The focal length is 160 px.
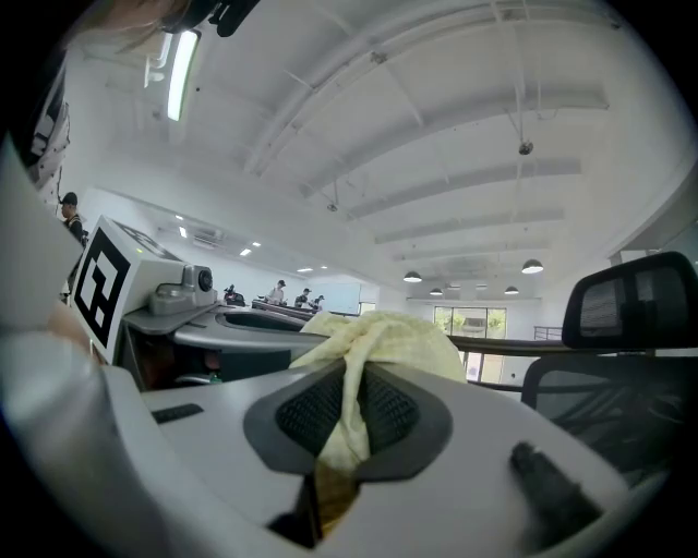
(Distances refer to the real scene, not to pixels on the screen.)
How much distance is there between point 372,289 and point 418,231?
2.432m

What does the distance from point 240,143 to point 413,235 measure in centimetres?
450.8

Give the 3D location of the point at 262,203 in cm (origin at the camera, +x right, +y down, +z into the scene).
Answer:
(-186.3, -153.0, 288.8)

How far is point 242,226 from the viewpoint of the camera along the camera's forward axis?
261.6cm

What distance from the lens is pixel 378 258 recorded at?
608.5 centimetres

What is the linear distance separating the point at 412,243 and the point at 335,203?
3.110 metres

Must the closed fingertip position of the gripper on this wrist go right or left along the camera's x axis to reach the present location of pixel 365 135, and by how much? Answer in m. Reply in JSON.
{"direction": "right", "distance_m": 0.187}

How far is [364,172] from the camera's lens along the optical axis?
2874 mm

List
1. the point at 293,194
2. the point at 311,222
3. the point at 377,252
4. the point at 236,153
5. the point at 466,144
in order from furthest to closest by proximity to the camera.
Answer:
the point at 377,252
the point at 311,222
the point at 293,194
the point at 236,153
the point at 466,144

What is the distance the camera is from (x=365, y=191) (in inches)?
134.55

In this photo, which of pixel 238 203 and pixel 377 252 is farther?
pixel 377 252

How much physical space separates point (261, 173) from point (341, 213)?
7.571ft

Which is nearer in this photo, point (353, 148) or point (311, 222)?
point (353, 148)

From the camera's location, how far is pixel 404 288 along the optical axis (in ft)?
20.095

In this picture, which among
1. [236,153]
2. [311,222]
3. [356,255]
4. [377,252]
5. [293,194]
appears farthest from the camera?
[377,252]

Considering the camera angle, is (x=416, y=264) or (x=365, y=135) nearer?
(x=365, y=135)

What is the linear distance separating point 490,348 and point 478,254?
4.958 meters

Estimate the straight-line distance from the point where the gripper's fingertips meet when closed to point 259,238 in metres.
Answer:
3.439

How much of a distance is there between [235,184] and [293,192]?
127.2 centimetres

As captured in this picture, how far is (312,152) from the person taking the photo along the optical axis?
236.6 centimetres

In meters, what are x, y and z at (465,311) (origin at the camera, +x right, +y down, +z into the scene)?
(4.059, 1.198, 5.246)

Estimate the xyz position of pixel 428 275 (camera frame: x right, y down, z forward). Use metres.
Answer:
(2.786, -0.123, 5.838)

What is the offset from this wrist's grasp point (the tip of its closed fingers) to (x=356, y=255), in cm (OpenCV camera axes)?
(7.0, -76.9, 494.8)

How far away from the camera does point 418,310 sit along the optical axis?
5.935 metres

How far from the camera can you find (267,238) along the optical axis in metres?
3.020

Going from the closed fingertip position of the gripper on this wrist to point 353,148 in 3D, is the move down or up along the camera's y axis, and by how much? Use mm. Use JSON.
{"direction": "up", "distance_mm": 2205}

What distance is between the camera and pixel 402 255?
566.2cm
